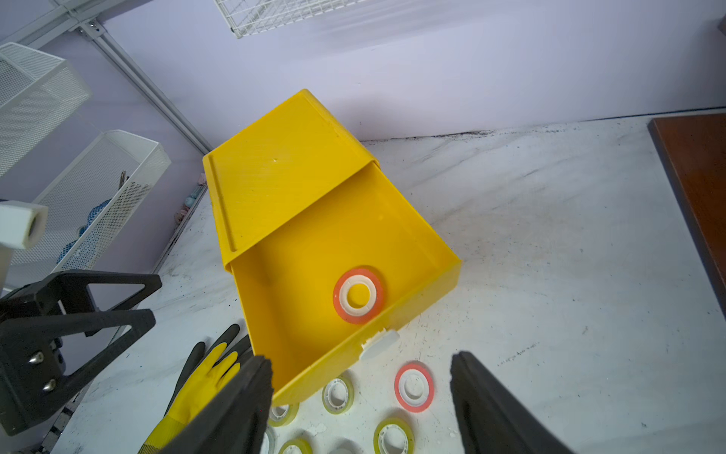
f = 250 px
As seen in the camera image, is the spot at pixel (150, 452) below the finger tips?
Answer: Yes.
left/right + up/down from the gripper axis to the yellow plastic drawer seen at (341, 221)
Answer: It's 2.4 centimeters to the left and 5.7 centimeters down in the gripper's frame.
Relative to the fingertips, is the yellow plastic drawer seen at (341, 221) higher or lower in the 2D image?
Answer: In the 2D image, the yellow plastic drawer seen at (341, 221) appears higher than the fingertips.
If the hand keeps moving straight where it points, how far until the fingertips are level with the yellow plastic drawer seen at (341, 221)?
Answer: About 22.8 centimeters.
